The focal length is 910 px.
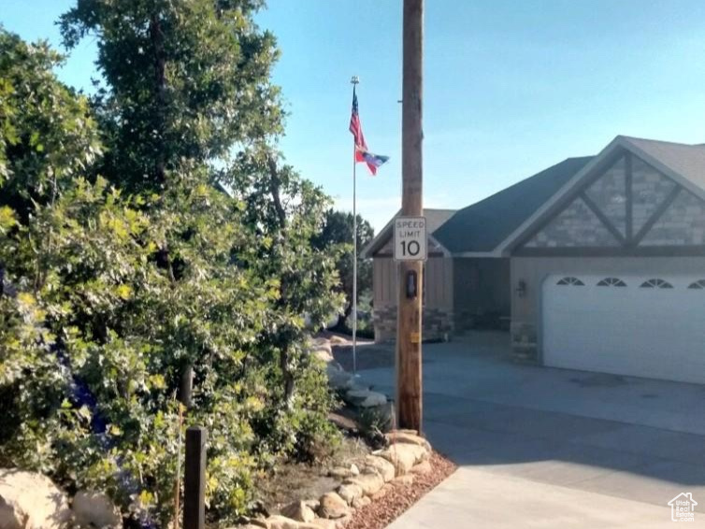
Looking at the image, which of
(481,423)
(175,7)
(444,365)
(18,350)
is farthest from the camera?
(444,365)

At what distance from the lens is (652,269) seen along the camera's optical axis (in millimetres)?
17641

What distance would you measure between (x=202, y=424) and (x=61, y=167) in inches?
95.3

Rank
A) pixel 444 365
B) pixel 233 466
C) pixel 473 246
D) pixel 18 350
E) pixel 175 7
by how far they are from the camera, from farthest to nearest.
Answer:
1. pixel 473 246
2. pixel 444 365
3. pixel 175 7
4. pixel 233 466
5. pixel 18 350

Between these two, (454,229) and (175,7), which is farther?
(454,229)

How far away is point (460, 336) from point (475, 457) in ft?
50.0

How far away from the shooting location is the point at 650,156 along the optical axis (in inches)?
687

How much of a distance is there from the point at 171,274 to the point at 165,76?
235cm

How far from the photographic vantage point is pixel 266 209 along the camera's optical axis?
10.0 m

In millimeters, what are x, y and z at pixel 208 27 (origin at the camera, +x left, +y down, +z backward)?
(1474, -2434, -9320)

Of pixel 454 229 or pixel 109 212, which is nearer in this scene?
pixel 109 212

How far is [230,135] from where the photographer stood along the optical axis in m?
9.54

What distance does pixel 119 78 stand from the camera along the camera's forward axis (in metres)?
9.52

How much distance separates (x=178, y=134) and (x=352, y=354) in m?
14.6

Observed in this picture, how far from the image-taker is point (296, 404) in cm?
956

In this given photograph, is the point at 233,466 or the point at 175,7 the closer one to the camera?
the point at 233,466

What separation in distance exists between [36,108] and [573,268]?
13857 mm

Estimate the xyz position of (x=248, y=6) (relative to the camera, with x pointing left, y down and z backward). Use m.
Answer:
(1.20, -2.98, -10.45)

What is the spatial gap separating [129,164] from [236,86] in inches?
59.2

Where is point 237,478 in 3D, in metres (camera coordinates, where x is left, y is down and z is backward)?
(0.96, 1.78, -7.55)

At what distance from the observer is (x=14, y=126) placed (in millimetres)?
7246

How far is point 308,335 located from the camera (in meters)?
9.70

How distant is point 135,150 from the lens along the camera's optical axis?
9.20m
